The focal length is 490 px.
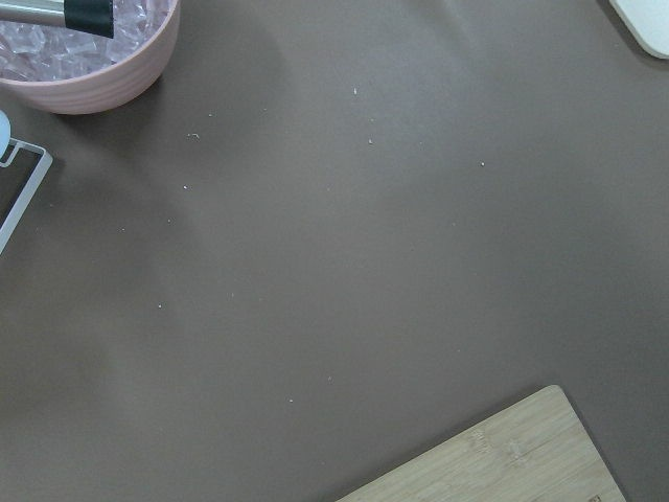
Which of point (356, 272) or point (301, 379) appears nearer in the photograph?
point (301, 379)

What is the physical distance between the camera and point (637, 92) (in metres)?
0.53

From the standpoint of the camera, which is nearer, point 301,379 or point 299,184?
point 301,379

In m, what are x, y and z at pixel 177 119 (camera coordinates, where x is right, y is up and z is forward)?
(-0.150, 0.128, 0.463)

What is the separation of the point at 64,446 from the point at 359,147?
353 mm

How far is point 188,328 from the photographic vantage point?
0.40 metres

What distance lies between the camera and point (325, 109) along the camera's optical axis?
0.48 metres

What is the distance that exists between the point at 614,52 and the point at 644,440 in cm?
41.2

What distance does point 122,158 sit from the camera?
17.52 inches

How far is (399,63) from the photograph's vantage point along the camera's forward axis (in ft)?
1.68

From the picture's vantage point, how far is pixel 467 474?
14.65 inches

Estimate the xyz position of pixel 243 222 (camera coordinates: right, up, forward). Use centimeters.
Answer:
(-8.3, 2.8, 43.7)

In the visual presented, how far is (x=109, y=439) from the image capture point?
14.53 inches

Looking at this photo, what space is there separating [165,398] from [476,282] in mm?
281

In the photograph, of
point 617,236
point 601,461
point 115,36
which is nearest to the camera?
point 601,461

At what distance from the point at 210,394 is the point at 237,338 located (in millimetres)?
49

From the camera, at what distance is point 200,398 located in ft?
1.26

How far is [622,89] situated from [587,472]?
39.9 cm

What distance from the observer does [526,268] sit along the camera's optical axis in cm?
45.0

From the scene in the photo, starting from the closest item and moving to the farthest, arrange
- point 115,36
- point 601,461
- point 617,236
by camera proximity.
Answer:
point 601,461 < point 115,36 < point 617,236

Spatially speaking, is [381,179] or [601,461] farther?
[381,179]

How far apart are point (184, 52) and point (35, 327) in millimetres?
294

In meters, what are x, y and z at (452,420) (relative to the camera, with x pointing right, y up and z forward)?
(0.096, -0.137, 0.399)
